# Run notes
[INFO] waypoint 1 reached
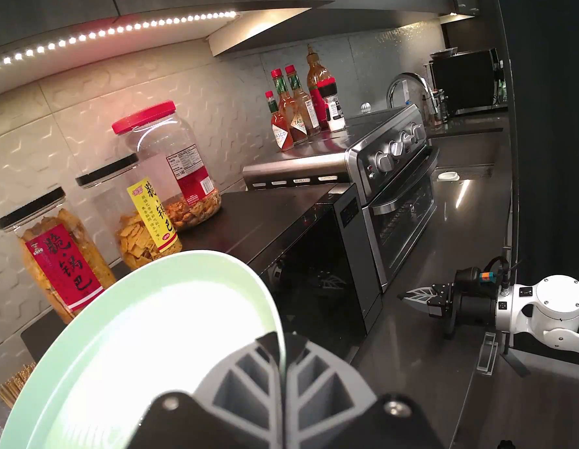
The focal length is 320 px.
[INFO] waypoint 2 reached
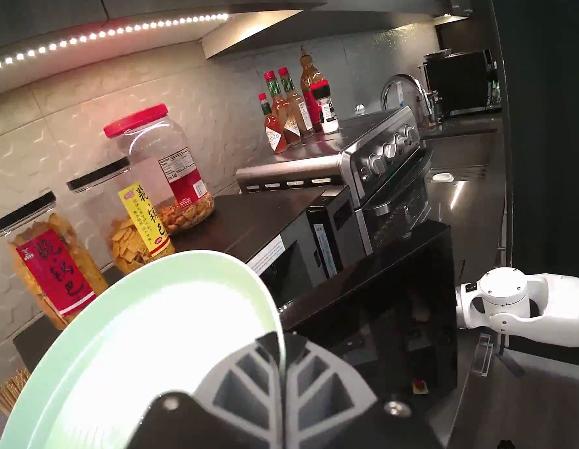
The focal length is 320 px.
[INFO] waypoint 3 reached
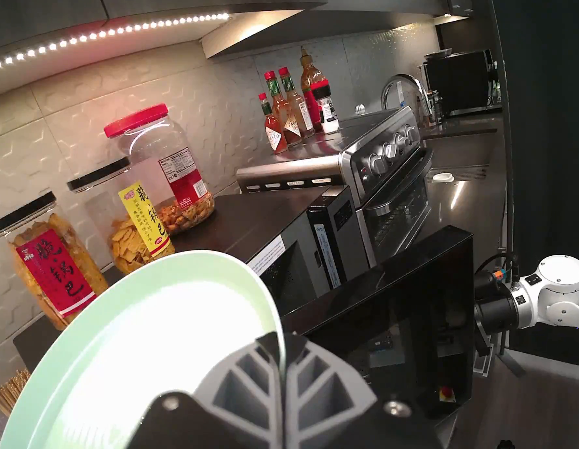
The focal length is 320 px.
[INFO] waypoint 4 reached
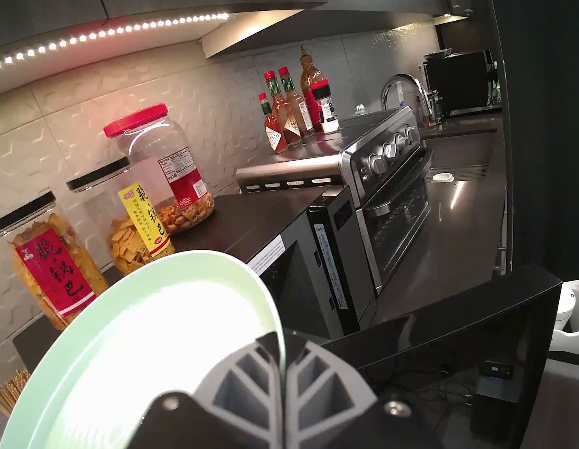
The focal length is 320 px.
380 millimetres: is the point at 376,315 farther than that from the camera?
Yes
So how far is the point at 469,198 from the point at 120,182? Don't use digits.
One thousand twenty-one millimetres
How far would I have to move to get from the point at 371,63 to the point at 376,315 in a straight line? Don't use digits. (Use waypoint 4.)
One thousand three hundred forty-eight millimetres
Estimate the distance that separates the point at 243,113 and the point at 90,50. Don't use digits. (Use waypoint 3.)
Four hundred sixty-four millimetres
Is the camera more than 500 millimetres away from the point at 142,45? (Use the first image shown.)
Yes
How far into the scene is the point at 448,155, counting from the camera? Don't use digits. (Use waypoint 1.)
One thousand four hundred fifty-three millimetres
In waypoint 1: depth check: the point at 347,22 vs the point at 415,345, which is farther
The point at 347,22
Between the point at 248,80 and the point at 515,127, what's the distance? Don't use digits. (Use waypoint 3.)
Seven hundred eighty-eight millimetres
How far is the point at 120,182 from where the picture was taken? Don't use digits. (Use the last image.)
Four hundred forty millimetres
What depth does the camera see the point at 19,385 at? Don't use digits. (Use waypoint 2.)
Four hundred forty-three millimetres
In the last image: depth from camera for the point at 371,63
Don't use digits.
One thousand five hundred sixty-four millimetres
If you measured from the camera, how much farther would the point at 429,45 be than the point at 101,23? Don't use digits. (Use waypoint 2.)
Two thousand one hundred seventy millimetres
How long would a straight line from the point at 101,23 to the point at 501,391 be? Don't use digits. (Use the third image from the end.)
One thousand six hundred seventy-eight millimetres
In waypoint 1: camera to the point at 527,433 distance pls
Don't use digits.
Nine hundred seventy-seven millimetres
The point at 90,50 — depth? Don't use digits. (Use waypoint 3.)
Four hundred seventy-seven millimetres
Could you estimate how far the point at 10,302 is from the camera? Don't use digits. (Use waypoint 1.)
Four hundred sixty-three millimetres
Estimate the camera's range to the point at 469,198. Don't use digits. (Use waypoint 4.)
One thousand twenty-four millimetres
